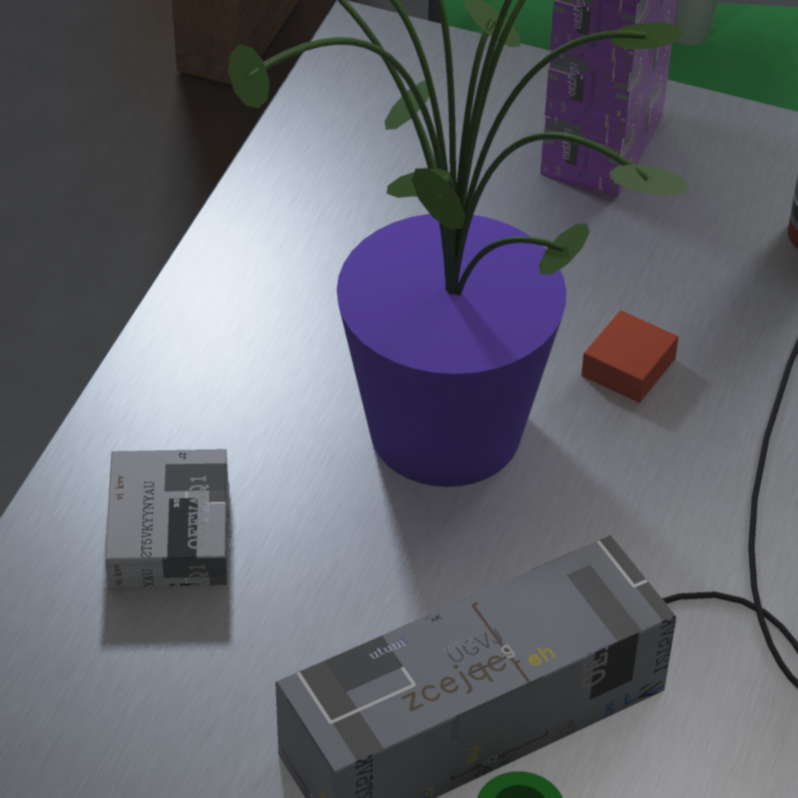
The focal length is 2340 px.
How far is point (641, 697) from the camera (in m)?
1.363
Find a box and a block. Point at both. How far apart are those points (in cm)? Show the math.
Box: pixel (167, 518), depth ≈ 142.1 cm
Block: pixel (630, 356), depth ≈ 152.8 cm
Gap across the image ≈ 30.8 cm
Depth gap = 152.8 - 142.1 = 10.7 cm
Total distance = √(gap across the image² + depth gap²) = √(30.8² + 10.7²) = 32.6 cm
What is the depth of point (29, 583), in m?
1.421
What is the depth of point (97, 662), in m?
1.381
